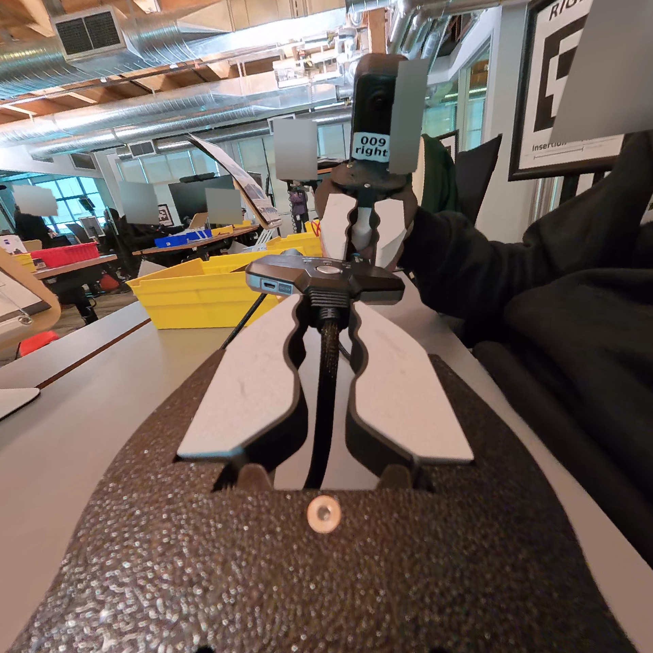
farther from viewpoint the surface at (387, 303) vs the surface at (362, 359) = surface at (387, 303)
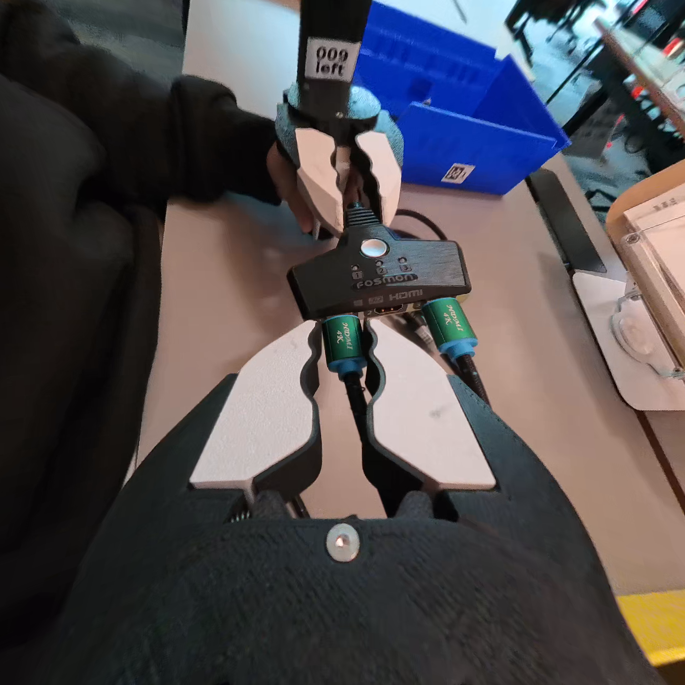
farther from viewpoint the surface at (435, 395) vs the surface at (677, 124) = surface at (677, 124)
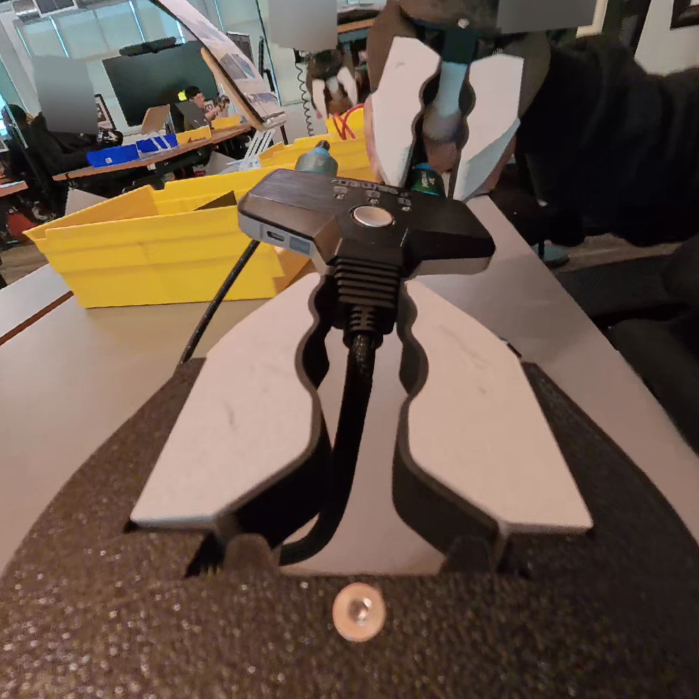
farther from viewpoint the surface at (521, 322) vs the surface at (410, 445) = surface at (521, 322)
